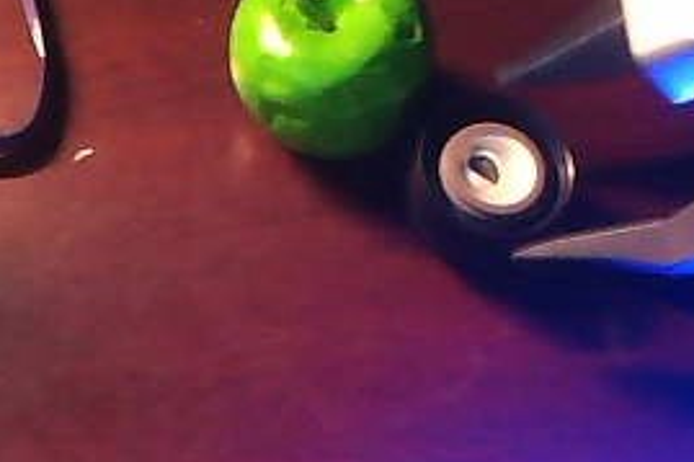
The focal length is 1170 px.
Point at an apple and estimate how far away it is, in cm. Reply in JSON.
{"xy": [331, 34], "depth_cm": 44.0}
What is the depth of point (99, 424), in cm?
42.2
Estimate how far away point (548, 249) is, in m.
0.42
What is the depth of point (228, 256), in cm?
46.2
